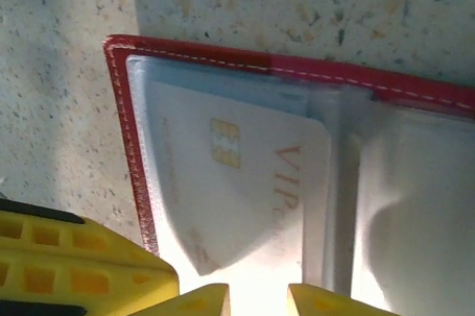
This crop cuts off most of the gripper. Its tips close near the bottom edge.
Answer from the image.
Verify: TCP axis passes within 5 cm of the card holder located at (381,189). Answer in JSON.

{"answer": true}

